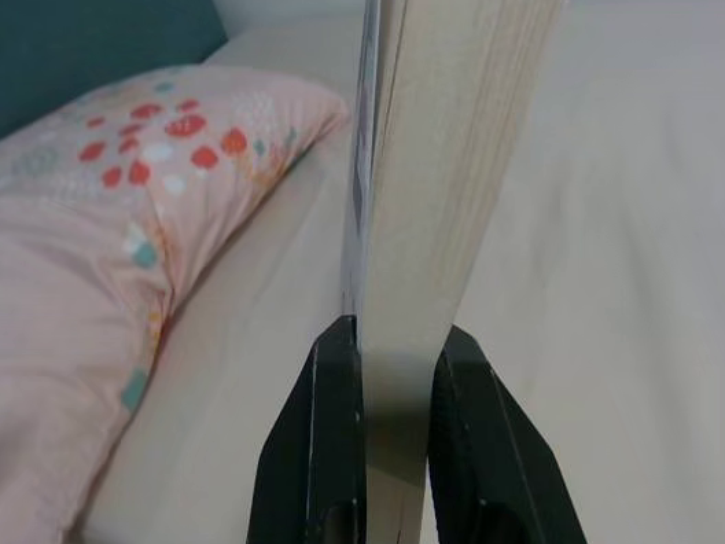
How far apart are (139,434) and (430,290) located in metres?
0.444

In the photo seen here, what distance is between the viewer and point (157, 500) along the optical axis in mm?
412

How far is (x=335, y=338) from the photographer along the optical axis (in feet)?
0.281

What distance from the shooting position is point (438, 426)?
81mm

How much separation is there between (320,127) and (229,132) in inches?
5.51

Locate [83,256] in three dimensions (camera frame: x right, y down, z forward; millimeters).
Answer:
(-238, -13, 471)

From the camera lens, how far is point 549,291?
451 mm

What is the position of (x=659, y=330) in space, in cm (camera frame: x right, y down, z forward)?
(20.8, 4.1, 40.4)

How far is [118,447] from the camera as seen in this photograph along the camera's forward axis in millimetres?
453

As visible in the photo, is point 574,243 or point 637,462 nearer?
point 637,462

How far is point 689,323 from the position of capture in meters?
0.401

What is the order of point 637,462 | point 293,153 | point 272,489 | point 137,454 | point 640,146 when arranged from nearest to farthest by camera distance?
point 272,489, point 637,462, point 137,454, point 640,146, point 293,153

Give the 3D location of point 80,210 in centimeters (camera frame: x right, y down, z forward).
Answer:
(-25.5, -5.5, 49.9)

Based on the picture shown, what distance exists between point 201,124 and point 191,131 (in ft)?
0.053

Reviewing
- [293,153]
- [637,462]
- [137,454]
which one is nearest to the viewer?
[637,462]

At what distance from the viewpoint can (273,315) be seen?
51.2 centimetres

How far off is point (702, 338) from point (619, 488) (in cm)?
12.6

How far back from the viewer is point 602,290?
1.443 feet

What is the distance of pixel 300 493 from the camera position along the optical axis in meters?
0.066

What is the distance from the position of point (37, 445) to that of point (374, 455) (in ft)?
1.317

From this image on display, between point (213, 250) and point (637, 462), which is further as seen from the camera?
point (213, 250)

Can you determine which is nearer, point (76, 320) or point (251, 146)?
point (76, 320)

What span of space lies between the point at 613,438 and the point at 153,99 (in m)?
0.570
